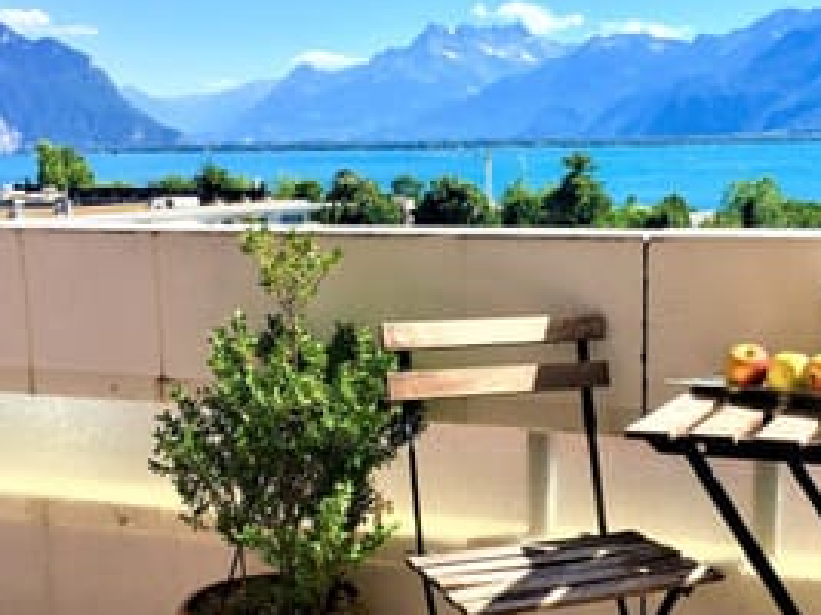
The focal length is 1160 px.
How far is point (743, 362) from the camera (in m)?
2.244
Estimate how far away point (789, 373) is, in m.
2.188
